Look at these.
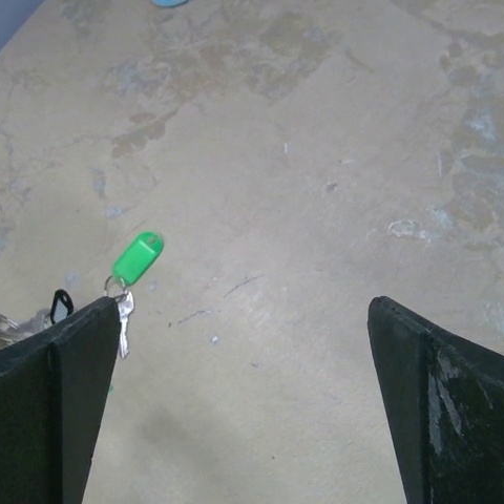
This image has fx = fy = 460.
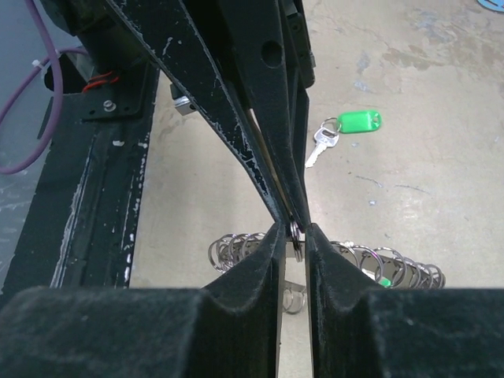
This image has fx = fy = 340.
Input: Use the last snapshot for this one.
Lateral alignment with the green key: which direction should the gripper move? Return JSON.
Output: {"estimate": "right"}
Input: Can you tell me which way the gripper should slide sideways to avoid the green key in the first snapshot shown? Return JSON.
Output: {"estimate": "right"}
